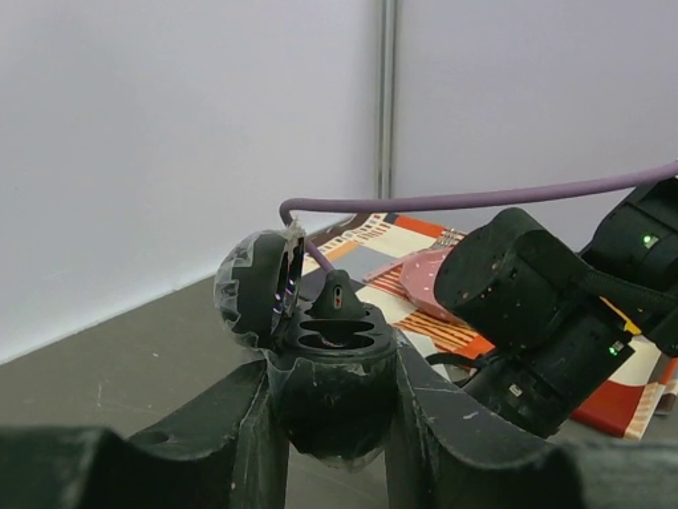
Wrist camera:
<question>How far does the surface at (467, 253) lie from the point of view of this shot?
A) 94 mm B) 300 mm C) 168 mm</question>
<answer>B)</answer>
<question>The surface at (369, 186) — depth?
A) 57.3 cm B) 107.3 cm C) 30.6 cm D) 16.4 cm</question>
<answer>B)</answer>
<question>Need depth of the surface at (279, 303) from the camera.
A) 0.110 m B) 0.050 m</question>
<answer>A)</answer>
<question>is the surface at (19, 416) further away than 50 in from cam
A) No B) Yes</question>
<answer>A)</answer>
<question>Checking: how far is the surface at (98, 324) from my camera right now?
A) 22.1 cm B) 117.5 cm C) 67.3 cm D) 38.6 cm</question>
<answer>C)</answer>
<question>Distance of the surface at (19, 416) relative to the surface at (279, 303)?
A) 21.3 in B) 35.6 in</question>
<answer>A)</answer>
